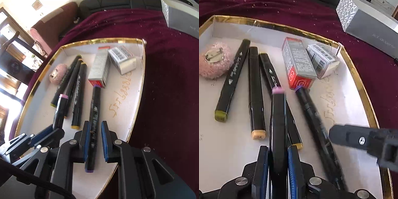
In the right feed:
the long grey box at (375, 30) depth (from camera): 417mm
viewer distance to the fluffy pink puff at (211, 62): 153mm
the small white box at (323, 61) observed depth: 219mm
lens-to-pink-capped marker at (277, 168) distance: 101mm
